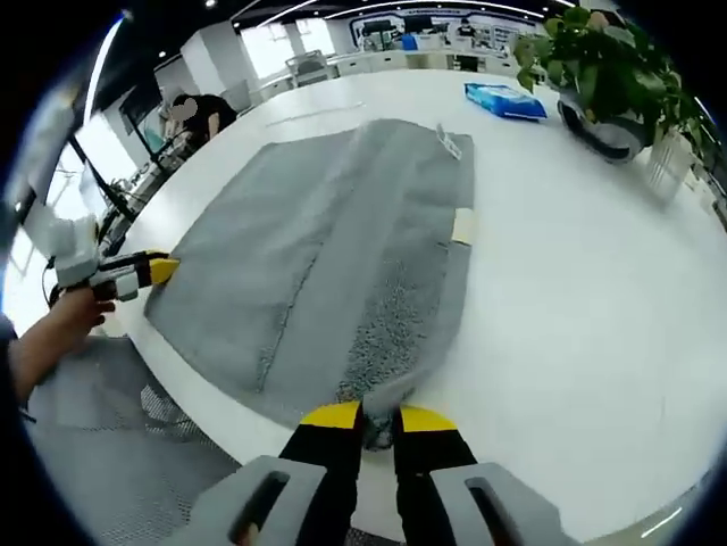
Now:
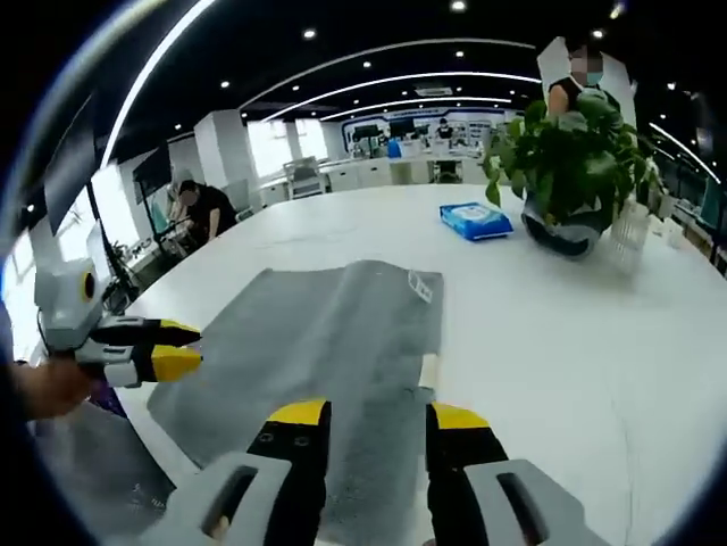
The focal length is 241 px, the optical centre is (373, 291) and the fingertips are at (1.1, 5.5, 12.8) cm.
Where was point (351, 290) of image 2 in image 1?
[366, 145]
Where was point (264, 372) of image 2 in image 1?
[265, 234]
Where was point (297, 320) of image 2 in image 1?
[303, 180]
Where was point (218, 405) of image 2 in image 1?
[212, 283]
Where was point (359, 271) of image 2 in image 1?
[376, 128]
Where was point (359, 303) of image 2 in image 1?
[377, 155]
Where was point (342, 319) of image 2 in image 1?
[357, 172]
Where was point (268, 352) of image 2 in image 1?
[271, 214]
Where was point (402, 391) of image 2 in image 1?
[434, 245]
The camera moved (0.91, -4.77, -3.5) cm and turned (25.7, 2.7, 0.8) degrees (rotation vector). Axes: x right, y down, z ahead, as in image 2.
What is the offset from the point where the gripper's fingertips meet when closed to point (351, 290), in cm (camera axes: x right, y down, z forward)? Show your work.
In image 1: (366, 145)
Lens distortion: too large to triangulate
Estimated depth: about 32.7 cm
Right of the camera = (x - centre x) * depth / focal length = (351 - 373) * 32.7 / 241 = -3.0 cm
Down from the camera = (y - centre y) * depth / focal length = (290 - 291) * 32.7 / 241 = -0.1 cm
From the fingertips = (right, down, depth) - fingertips = (-3.0, -0.1, 32.7) - (1.1, 5.5, 12.8) = (-4.1, -5.6, 19.9) cm
Between the fingers? no
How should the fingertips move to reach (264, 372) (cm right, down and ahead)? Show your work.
In image 1: (265, 234)
Lens distortion: too large to triangulate
Estimated depth: about 23.5 cm
Right of the camera: about -12.1 cm
Down from the camera: about 8.9 cm
From the fingertips = (right, down, depth) - fingertips = (-12.1, 8.9, 23.5) - (1.1, 5.5, 12.8) = (-13.2, 3.4, 10.7) cm
Between the fingers? no
